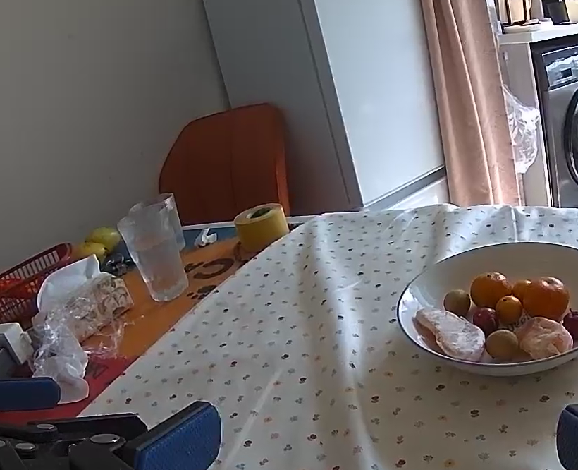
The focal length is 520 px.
Give me the depth of the flowered tablecloth at (343, 380).
around 1.5 ft

distance camera the point at (411, 324)
around 1.5 ft

How far away from the viewer does the point at (495, 185) sit?
around 4.9 ft

